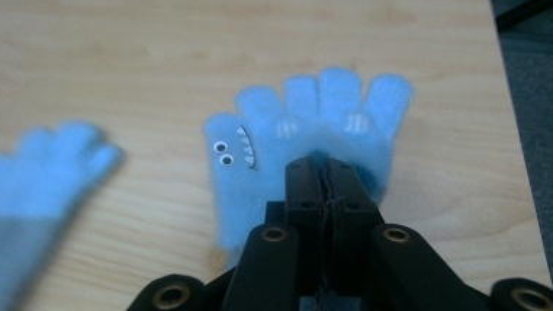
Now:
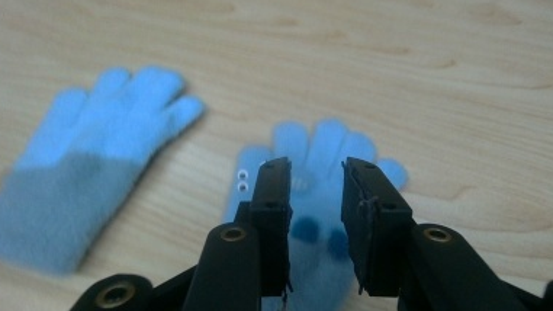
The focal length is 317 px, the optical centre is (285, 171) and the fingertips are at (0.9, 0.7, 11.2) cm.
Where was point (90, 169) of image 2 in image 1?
[12, 230]
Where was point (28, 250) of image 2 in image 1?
out of view
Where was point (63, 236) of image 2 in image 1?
out of view
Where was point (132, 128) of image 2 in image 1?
[51, 184]
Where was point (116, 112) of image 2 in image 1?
[37, 171]
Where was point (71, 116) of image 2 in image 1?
out of view
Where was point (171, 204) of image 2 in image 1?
[96, 249]
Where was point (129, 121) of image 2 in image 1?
[49, 177]
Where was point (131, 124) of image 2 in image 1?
[50, 180]
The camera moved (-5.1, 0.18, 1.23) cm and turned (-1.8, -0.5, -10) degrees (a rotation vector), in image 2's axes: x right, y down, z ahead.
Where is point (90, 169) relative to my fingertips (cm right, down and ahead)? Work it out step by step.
Same point in image 1: (12, 230)
Lens distortion: small
With the camera's turn undone = (12, 230) rotated by (1.8, 0.5, 10) degrees = (12, 172)
Disparity in x = 12 − 90 = -78 px
Pixels from centre = 12 − 285 = -273 px
Depth = (focal length × move right − pixels from centre × move ahead) ÷ disparity = (317 × (-5.1) − (-273) × 1.23) ÷ (-78) = (-1616.7 − (-335.79)) ÷ (-78) = -1280.91 ÷ (-78) = 16.4 cm
Right of the camera = (x − centre x) × depth ÷ focal length = (90 − 285) × 16.4 ÷ 317 = -10.1 cm
Down from the camera = (y − centre y) × depth ÷ focal length = (169 − 171) × 16.4 ÷ 317 = -0.1 cm
Offset = (right, down, depth) − fingertips = (-10.1, -0.1, 16.4) − (0.9, 0.7, 11.2) = (-11.0, -0.8, 5.2) cm
Would the fingertips close on that exact spot? no
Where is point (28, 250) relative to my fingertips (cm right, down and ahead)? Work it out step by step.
Same point in image 1: out of view, so can't triangulate
Estimated depth ≈ 13.8 cm
Right of the camera = (x − centre x) × depth ÷ focal length = (28 − 285) × 13.8 ÷ 317 = -11.2 cm
Down from the camera = (y − centre y) × depth ÷ focal length = (250 − 171) × 13.8 ÷ 317 = 3.4 cm
Offset = (right, down, depth) − fingertips = (-11.2, 3.4, 13.8) − (0.9, 0.7, 11.2) = (-12.1, 2.7, 2.6) cm
Would the fingertips close on that exact spot? no
